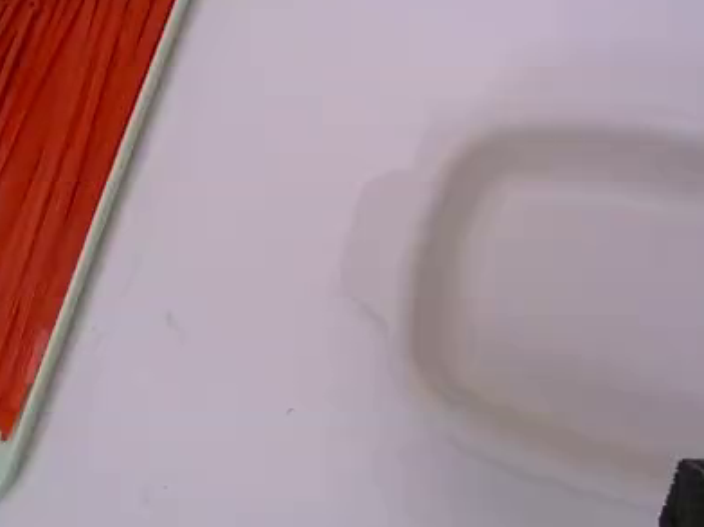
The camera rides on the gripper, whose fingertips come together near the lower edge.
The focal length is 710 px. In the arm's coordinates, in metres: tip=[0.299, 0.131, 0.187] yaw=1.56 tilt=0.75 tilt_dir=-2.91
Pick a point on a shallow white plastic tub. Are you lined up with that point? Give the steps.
Shallow white plastic tub: at (647, 151)
Where the gripper would land if it went straight down: (445, 462)
Error right in the picture ≈ 0.092 m
Error up in the picture ≈ 0.124 m
Picture right, in the arm's axes = (cos(yaw), sin(yaw)) = (cos(1.56), sin(1.56)) = (0.011, 1.000)
Picture up, in the arm's axes = (-sin(yaw), cos(yaw)) = (-1.000, 0.011)
Move = error right × picture right + error up × picture up = 0.092 × (0.011, 1.000) + 0.124 × (-1.000, 0.011) = (-0.123, 0.093) m
Target = tip + move = (0.299, 0.131) + (-0.123, 0.093) = (0.176, 0.224) m
Length of the move = √((-0.123)² + 0.093²) = 0.154 m
Lined up (within 0.02 m)? 0.154 ≥ 0.02, so no
